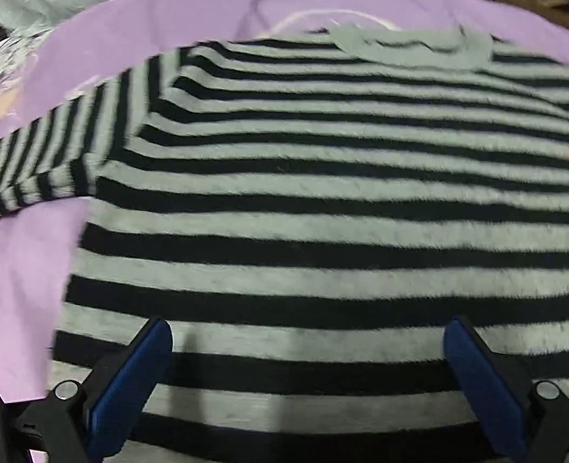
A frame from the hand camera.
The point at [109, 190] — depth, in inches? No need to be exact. Approx. 7 inches.
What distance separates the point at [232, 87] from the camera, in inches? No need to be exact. Approx. 9 inches.
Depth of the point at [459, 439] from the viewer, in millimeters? Approx. 89 millimeters.
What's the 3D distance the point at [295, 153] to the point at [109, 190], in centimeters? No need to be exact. Approx. 11 centimeters.
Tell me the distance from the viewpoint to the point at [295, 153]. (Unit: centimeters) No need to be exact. Approx. 18 centimeters.
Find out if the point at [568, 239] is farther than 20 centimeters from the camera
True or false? False.
